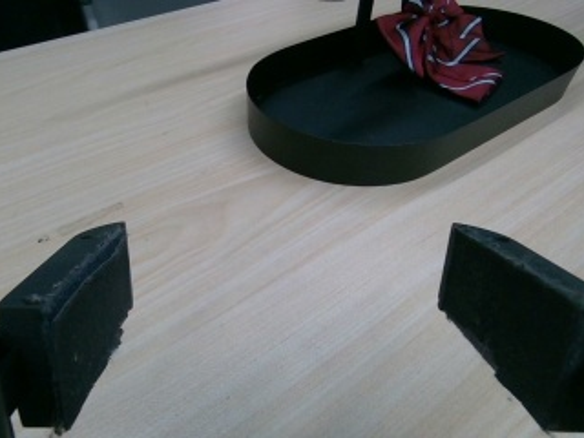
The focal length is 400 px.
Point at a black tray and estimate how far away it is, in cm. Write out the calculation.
Pixel: (354, 123)
Opposite edges: (248, 126), (576, 70)
Apparent span = sqrt((576 - 248)**2 + (126 - 70)**2) = 333 px
Real span ~ 24.7 cm
Depth = focal length * real span / apparent span = 400 * 24.7 / 333 = 29.7 cm
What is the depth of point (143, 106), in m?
0.324
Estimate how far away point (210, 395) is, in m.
0.160
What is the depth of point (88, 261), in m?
0.077
